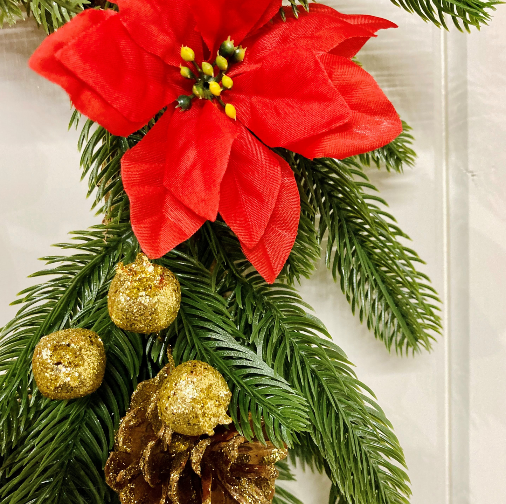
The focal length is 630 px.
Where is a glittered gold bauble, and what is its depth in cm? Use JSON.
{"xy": [144, 297], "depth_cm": 21.6}
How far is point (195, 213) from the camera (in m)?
0.224
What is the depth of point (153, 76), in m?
0.223
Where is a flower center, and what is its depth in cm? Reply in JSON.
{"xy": [209, 77], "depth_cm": 23.3}
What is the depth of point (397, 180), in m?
0.325
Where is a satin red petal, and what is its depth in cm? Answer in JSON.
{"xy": [154, 194], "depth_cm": 22.5}
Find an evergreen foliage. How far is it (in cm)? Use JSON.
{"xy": [368, 249], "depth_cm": 28.8}
